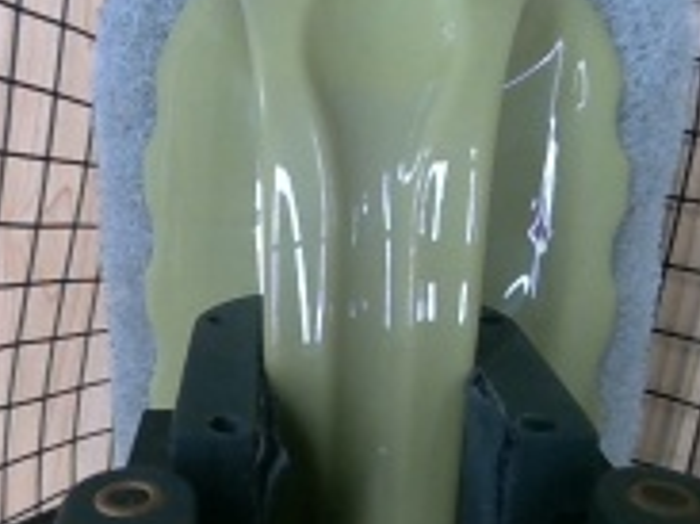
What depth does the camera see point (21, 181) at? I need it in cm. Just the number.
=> 22.1
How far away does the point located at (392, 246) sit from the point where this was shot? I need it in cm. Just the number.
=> 8.5
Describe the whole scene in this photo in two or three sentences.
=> A shiny, pale green object with a long handle-like part is seen close up, held between two dark gripper jaws. Behind it is a wavy-edged green shape bordered by a fuzzy grey-blue material. Dark wire grid lines over a light wood-toned surface show at the left and right sides.
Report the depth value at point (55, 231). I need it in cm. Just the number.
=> 21.5
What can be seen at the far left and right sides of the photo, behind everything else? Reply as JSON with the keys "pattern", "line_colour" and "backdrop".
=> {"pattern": "grid of thin wires or lines", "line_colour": "dark", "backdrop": "light wood-toned surface"}
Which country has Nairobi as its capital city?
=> Nairobi is the capital city of Kenya.
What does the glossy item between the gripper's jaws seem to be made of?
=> It seems to be made of smooth, shiny plastic.
